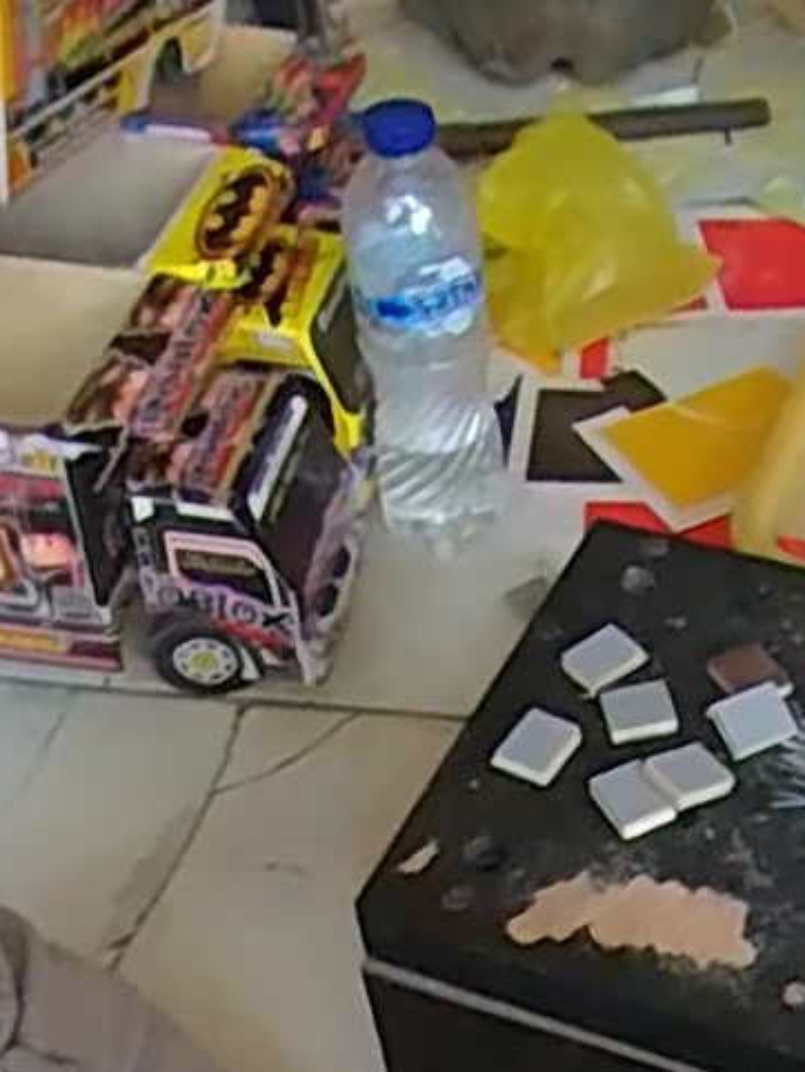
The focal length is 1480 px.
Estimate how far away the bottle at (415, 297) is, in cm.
72.5
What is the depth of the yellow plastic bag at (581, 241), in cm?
90.9
